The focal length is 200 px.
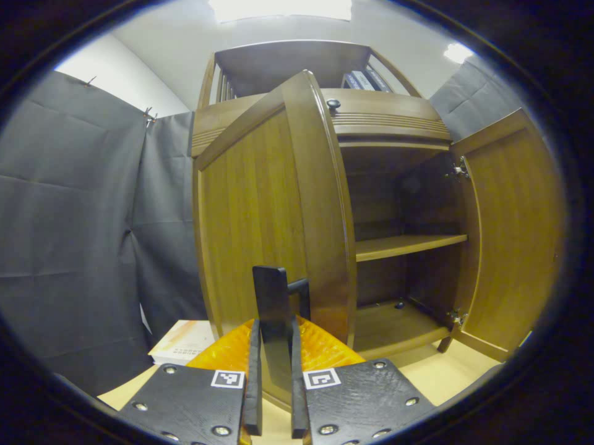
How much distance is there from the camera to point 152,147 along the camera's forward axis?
3.263 ft

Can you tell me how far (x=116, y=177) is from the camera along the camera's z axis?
75.6 cm

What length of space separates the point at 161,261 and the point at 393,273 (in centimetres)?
118.5

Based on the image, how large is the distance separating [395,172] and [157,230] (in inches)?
48.41

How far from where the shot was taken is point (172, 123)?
1.065 m

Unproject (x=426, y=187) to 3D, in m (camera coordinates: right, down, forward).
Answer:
(0.424, -0.127, 0.534)

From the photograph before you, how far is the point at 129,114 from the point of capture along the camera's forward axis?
0.824 metres

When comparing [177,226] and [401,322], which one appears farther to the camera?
[177,226]

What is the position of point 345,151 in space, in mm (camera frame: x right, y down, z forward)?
(114, -181, 415)

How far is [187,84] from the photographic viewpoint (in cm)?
187.5

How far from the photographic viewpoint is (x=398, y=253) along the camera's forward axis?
1.198ft

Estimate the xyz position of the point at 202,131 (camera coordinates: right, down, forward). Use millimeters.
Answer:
(-207, -241, 370)

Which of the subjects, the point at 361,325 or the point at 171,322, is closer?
the point at 361,325

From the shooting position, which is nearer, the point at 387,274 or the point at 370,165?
the point at 370,165

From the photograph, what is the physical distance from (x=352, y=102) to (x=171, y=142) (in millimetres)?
1217

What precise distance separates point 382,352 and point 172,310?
1.129m

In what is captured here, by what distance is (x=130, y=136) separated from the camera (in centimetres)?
85.8

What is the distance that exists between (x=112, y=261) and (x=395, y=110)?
1.341 meters

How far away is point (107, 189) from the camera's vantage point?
2.269 feet

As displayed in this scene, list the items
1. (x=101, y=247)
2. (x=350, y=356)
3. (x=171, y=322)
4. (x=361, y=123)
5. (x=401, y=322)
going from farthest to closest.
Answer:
(x=171, y=322), (x=101, y=247), (x=401, y=322), (x=361, y=123), (x=350, y=356)

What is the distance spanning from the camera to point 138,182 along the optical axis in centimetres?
93.3

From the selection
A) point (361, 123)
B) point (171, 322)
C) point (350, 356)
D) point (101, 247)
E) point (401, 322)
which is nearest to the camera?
point (350, 356)

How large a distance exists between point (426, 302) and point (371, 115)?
0.670 m
